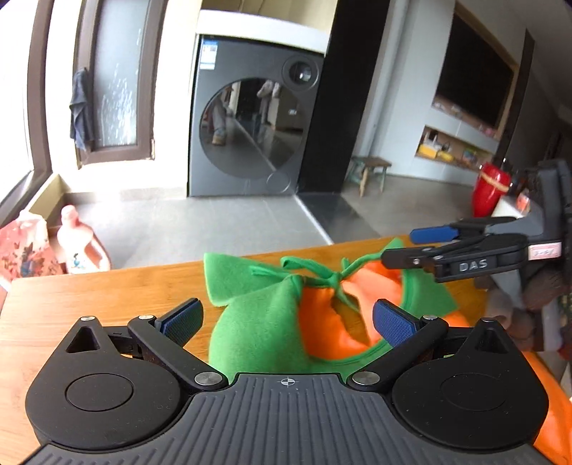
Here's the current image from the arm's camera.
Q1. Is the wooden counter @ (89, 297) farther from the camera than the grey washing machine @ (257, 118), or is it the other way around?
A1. grey washing machine

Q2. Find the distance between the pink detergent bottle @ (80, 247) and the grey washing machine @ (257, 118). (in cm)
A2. 98.8

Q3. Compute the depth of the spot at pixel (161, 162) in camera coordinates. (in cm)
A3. 126.4

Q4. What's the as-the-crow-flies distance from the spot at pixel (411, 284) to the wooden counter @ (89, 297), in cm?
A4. 30.9

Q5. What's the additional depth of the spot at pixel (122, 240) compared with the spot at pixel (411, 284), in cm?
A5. 79.3

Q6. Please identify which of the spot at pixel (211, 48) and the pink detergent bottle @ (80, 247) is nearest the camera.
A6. pink detergent bottle @ (80, 247)

